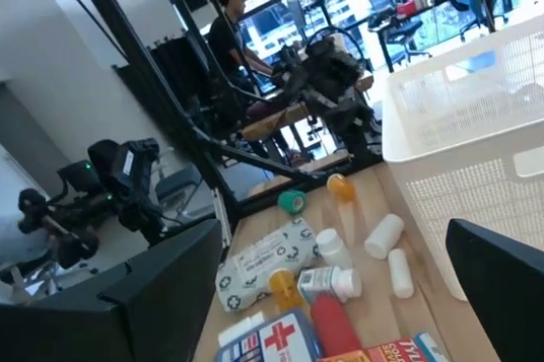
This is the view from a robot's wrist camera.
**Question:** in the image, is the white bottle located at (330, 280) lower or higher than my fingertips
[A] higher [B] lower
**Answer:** [B]

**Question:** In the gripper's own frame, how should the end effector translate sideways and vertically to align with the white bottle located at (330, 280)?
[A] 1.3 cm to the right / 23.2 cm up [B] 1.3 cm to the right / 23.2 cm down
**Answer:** [B]

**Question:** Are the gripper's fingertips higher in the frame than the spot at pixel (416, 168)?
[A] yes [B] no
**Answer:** [B]

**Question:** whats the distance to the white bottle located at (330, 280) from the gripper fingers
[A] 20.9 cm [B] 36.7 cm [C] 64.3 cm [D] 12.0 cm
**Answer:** [B]

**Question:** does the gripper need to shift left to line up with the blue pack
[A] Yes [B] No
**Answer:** [A]

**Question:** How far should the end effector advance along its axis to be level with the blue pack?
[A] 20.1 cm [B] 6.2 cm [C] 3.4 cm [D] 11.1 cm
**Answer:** [A]

